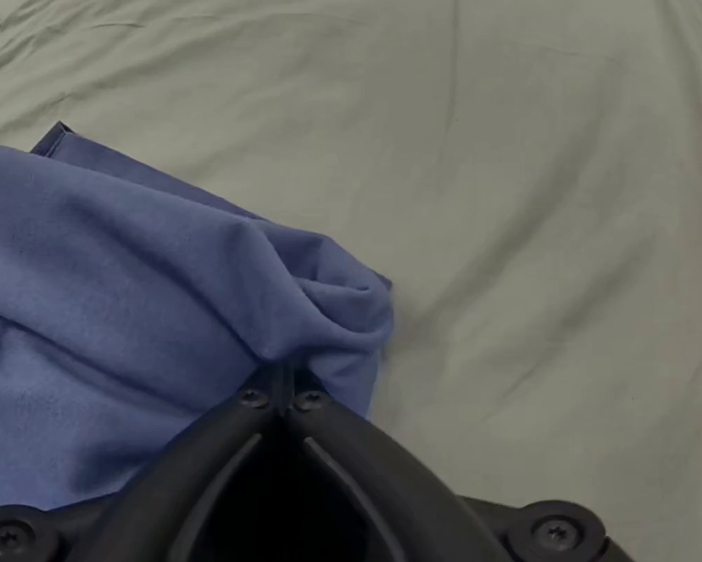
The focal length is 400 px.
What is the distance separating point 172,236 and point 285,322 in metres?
0.04

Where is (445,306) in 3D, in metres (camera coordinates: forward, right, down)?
(0.125, 0.030, 0.009)

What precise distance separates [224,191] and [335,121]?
5.5 cm

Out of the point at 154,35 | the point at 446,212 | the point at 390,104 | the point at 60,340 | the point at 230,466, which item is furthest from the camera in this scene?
the point at 154,35

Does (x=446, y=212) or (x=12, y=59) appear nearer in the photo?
(x=446, y=212)

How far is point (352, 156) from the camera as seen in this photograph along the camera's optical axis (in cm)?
14.7

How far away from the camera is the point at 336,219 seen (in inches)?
5.39

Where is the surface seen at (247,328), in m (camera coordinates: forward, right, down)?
(0.104, -0.027, 0.013)

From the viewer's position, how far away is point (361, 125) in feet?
0.50

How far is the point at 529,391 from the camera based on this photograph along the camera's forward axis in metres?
0.12

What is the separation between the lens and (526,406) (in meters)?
0.11

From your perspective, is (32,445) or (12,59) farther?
(12,59)

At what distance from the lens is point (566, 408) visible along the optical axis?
11.2cm

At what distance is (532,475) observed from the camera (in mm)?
105

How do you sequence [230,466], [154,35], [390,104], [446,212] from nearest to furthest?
[230,466] → [446,212] → [390,104] → [154,35]

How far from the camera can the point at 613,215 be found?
0.14 metres

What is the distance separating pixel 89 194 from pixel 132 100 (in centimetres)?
9.2

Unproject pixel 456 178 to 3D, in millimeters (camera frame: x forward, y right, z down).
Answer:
(143, 40, -37)

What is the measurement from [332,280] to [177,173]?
82 millimetres

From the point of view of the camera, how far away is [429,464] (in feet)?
0.35

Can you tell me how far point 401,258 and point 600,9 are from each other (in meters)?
0.24

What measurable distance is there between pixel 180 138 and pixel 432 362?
0.441ft
